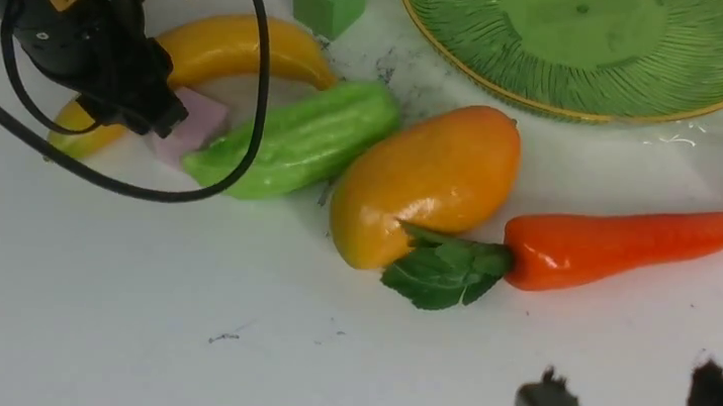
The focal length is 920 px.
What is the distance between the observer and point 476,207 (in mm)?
504

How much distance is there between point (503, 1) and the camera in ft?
2.090

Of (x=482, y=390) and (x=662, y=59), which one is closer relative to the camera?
(x=482, y=390)

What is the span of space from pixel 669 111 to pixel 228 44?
270 millimetres

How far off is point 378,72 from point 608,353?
0.228 metres

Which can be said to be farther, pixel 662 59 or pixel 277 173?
pixel 662 59

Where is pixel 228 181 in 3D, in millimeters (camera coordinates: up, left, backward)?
(12, 74, -503)

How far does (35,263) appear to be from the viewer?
1.683 ft

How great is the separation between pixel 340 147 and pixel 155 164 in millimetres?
119

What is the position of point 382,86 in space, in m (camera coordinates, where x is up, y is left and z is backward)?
(0.068, -0.012, -0.542)

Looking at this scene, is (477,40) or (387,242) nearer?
(387,242)

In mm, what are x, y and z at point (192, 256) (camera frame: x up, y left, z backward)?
(-30, 97, -519)

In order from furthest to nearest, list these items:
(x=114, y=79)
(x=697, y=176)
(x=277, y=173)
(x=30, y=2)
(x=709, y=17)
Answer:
(x=709, y=17), (x=697, y=176), (x=277, y=173), (x=114, y=79), (x=30, y=2)

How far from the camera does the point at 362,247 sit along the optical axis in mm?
486

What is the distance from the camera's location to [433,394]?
1.573 ft

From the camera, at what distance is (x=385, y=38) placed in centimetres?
61.9

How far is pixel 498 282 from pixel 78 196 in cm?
25.1

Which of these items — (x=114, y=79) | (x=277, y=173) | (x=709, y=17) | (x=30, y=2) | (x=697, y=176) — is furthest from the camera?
(x=709, y=17)

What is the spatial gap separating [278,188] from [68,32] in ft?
0.485

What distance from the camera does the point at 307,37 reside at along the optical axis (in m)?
0.582

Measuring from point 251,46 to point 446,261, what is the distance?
192 mm

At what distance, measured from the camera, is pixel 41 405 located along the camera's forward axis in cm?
46.6

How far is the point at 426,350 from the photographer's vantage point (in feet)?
1.617
